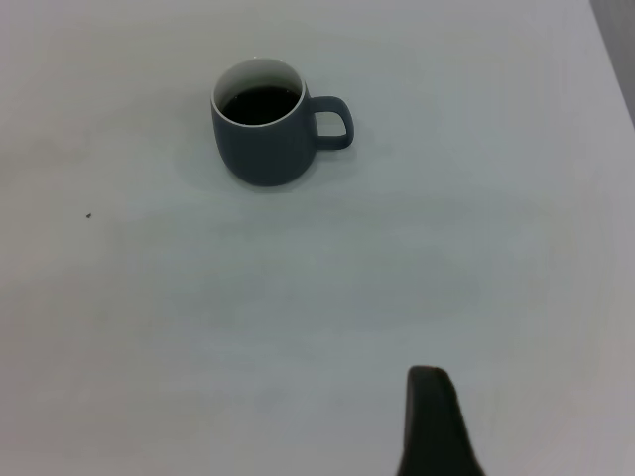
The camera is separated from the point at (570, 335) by 49.0 centimetres.
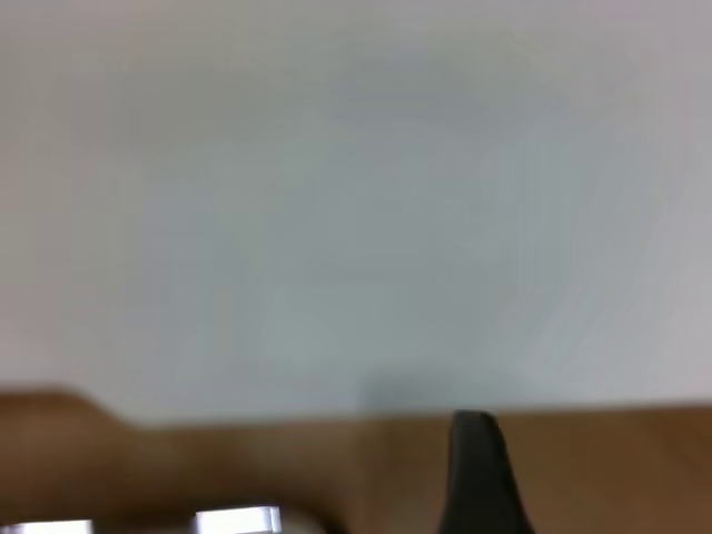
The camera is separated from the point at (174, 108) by 42.9 centimetres.
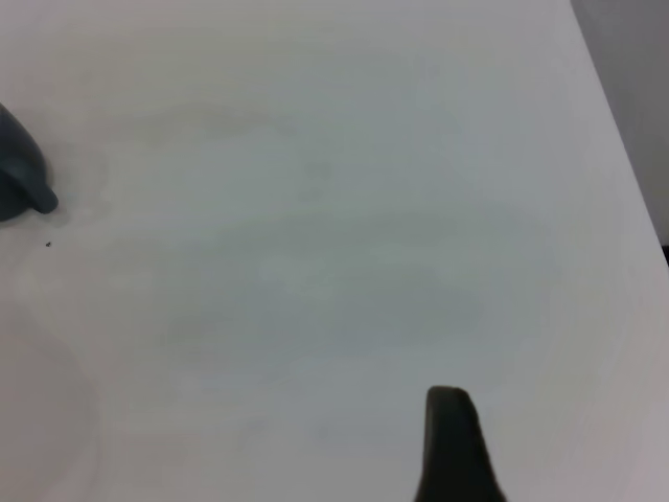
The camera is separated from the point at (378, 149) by 58.9 centimetres.
